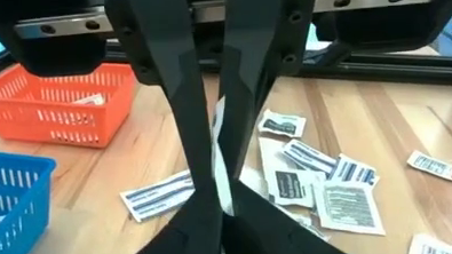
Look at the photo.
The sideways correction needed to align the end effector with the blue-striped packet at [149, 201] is 5 centimeters to the left.
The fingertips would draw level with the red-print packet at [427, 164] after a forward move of 24 centimeters.
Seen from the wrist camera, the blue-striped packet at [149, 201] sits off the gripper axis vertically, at 11 centimeters down.
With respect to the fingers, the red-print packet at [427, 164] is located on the right.
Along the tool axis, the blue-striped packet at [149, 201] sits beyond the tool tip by 19 centimeters.
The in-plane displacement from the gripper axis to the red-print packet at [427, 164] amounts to 22 centimeters to the right and 10 centimeters down.
